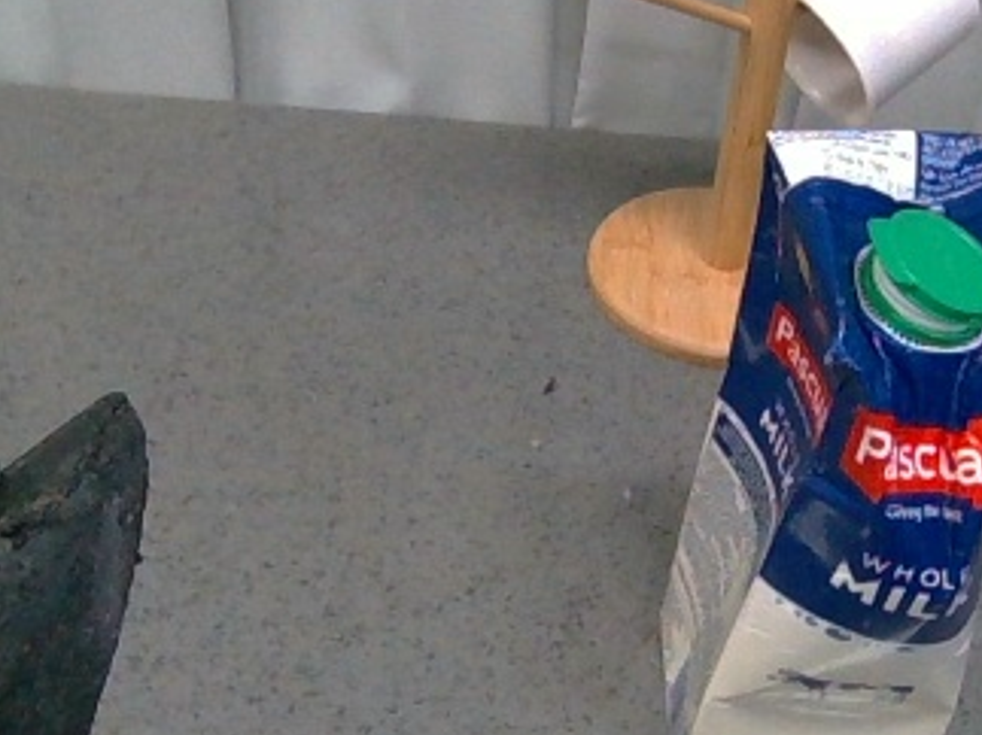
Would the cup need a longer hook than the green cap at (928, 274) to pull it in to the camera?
yes
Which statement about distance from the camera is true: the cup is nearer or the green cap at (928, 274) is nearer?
the green cap is nearer
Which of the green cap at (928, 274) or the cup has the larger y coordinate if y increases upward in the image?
the cup
